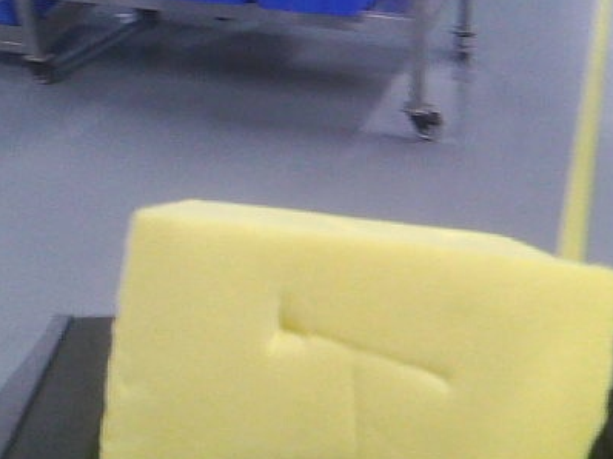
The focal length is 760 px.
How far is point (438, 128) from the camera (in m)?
2.383
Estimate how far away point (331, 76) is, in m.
2.756
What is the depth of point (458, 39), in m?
2.926
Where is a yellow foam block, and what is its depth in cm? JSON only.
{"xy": [333, 382], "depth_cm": 8.2}
